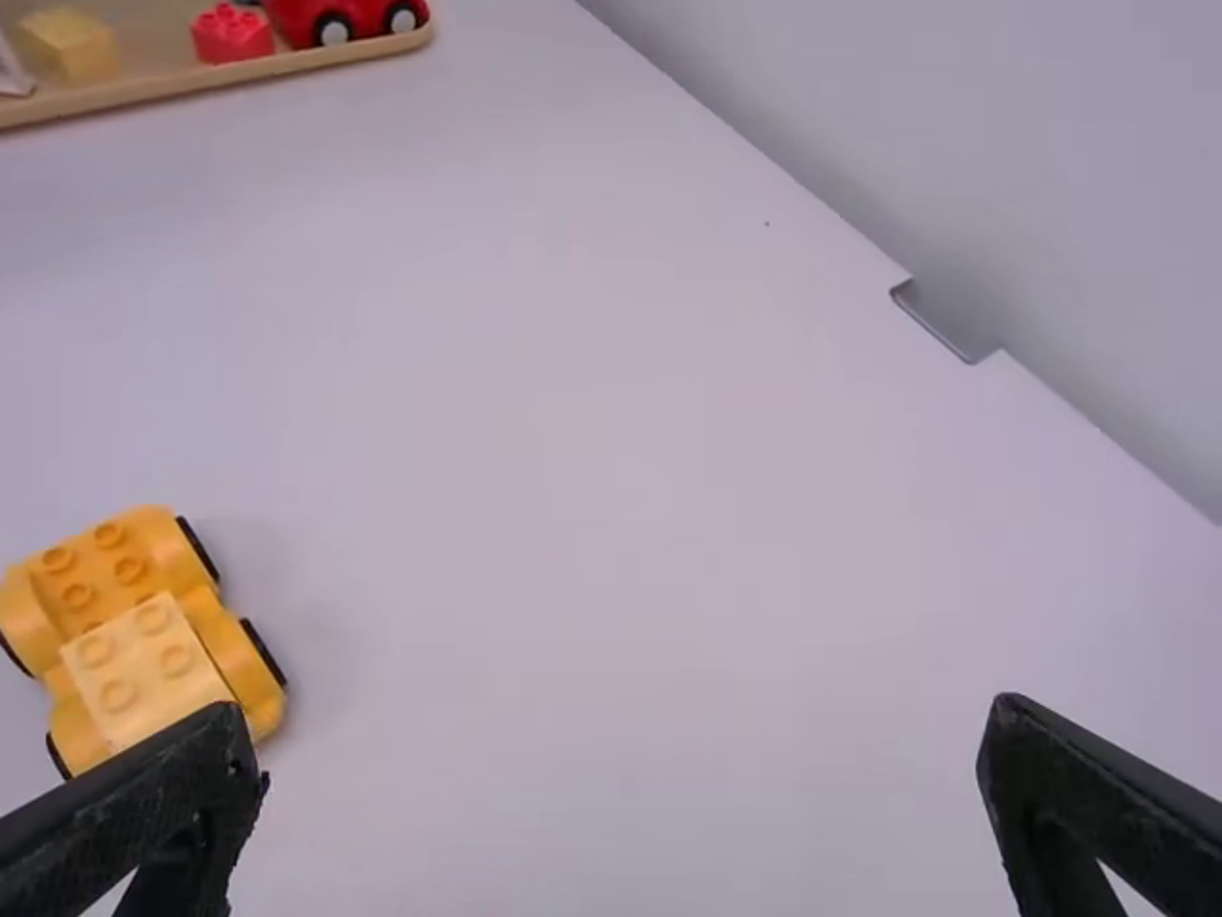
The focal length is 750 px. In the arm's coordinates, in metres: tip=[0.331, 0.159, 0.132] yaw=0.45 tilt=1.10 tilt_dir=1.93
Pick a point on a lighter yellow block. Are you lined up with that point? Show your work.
Lighter yellow block: at (144, 673)
Where the gripper would land if lowered vertically: (526, 905)
Offset right in the picture ~ -0.114 m
Offset up in the picture ~ 0.051 m
Picture right, in the arm's axes = (cos(yaw), sin(yaw)) = (cos(0.45), sin(0.45)) = (0.900, 0.435)
Picture up, in the arm's axes = (-sin(yaw), cos(yaw)) = (-0.435, 0.900)
Move = offset right * picture right + offset up * picture up = -0.114 * (0.900, 0.435) + 0.051 * (-0.435, 0.900) = (-0.125, -0.004) m
Goal = tip + move = (0.331, 0.159) + (-0.125, -0.004) = (0.206, 0.155) m
Length of the move = sqrt((-0.125)**2 + (-0.004)**2) = 0.125 m
Lined up (within 0.02 m)? 0.125 >= 0.02, so no
